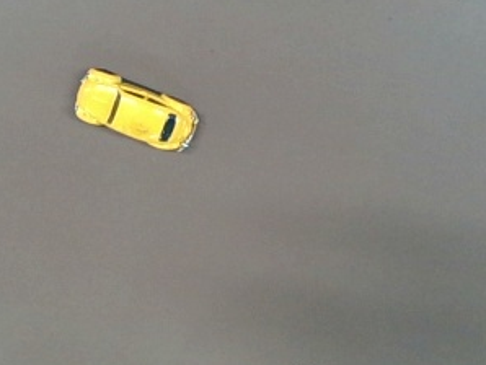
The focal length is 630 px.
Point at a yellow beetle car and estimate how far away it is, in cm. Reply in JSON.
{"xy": [134, 109], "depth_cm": 54.5}
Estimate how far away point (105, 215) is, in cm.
60.3
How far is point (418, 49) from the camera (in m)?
0.547
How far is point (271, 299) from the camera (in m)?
0.609
